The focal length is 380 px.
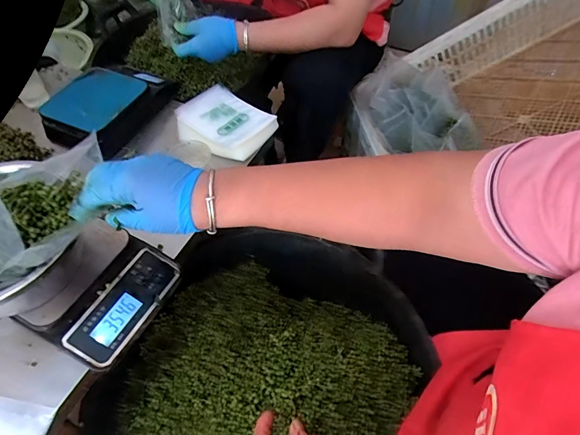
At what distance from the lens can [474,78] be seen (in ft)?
3.329

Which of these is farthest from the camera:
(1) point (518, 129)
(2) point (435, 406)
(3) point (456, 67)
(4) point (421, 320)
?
(3) point (456, 67)

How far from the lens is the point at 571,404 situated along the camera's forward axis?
198mm

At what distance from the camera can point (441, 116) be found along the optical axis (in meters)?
0.835

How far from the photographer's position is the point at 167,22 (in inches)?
28.89

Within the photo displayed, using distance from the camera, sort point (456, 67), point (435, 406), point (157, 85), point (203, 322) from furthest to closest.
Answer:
point (456, 67)
point (157, 85)
point (203, 322)
point (435, 406)

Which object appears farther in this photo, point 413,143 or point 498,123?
point 498,123

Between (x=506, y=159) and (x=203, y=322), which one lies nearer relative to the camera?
(x=506, y=159)

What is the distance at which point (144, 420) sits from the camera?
51.4cm

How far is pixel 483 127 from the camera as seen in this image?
0.917 metres

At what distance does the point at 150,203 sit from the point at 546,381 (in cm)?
30.5

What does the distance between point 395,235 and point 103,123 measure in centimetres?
53.6

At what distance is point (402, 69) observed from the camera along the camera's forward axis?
2.928 ft

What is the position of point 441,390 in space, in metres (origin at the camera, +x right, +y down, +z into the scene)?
(0.180, 0.206, 0.455)

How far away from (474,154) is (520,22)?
0.861 m

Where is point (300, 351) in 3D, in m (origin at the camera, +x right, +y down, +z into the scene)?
(0.016, 0.200, 0.570)

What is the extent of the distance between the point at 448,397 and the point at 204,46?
0.714m

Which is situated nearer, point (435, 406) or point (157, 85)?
point (435, 406)

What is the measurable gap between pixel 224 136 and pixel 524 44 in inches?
33.71

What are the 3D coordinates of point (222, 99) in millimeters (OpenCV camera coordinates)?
(-124, -217, 699)

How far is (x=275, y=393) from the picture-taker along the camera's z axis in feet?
1.692

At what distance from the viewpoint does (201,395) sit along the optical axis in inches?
20.80

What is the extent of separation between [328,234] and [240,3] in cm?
96.9
